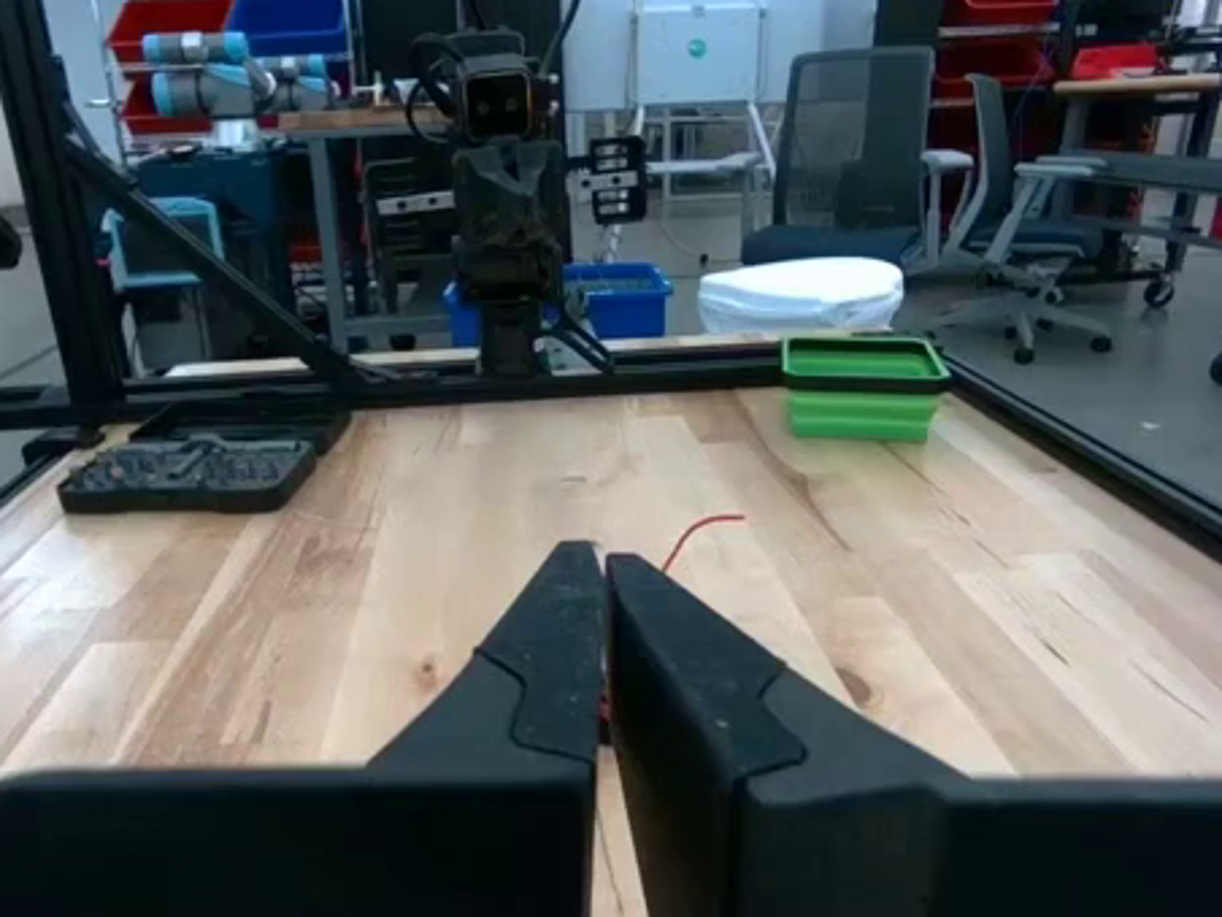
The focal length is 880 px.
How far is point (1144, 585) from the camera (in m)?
0.436
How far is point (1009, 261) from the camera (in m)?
3.293
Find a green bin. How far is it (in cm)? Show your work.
Location: (861, 380)
Edges: (788, 388), (947, 388)
Apparent size = 947 - 788 = 159 px
Real size ~ 10.6 cm
Depth = focal length * real size / apparent size = 880 * 10.6 / 159 = 58.7 cm
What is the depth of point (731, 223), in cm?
494.4
